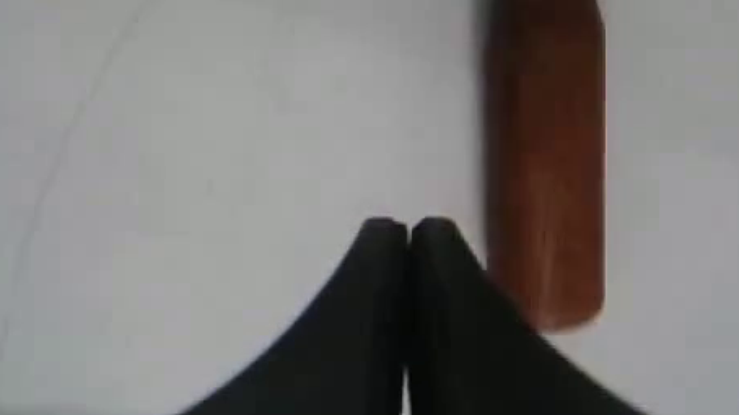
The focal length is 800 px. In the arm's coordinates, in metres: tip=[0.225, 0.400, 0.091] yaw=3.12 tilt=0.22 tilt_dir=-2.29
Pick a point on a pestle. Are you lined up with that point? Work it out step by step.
Pestle: at (546, 30)
Spot straight below the gripper: (346, 153)
Error right in the picture ≈ 0.043 m
Error up in the picture ≈ 0.036 m
Picture right, in the arm's axes = (cos(yaw), sin(yaw)) = (cos(3.12), sin(3.12)) = (-1.000, 0.022)
Picture up, in the arm's axes = (-sin(yaw), cos(yaw)) = (-0.022, -1.000)
Move = error right × picture right + error up × picture up = 0.043 × (-1.000, 0.022) + 0.036 × (-0.022, -1.000) = (-0.044, -0.035) m
New position = tip + move = (0.225, 0.400) + (-0.044, -0.035) = (0.181, 0.365) m
Length of the move = √((-0.044)² + (-0.035)²) = 0.056 m
Lined up (within 0.02 m)? 0.056 ≥ 0.02, so no
